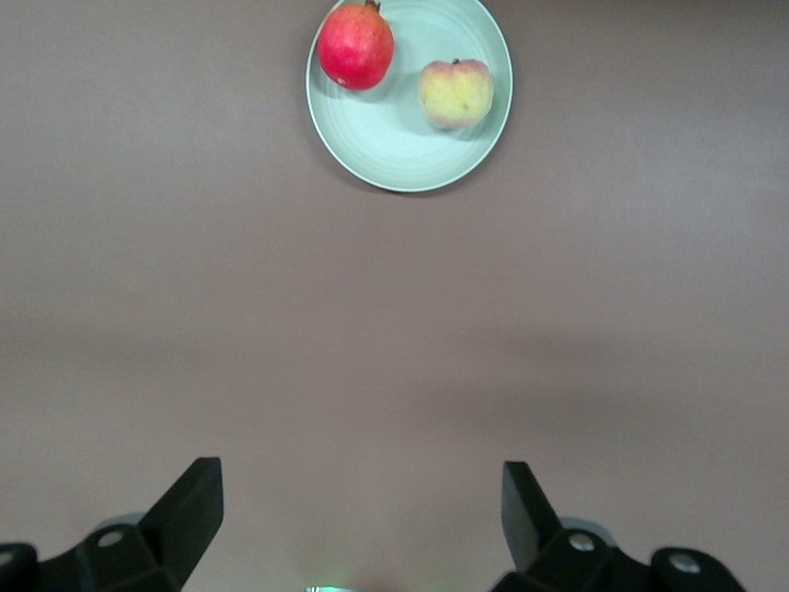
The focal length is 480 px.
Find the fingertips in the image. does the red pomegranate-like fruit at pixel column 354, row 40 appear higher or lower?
higher
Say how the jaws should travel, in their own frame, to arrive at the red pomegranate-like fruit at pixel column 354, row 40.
0.028 m to the left, 0.275 m up, 0.334 m forward
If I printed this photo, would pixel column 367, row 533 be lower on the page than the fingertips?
yes
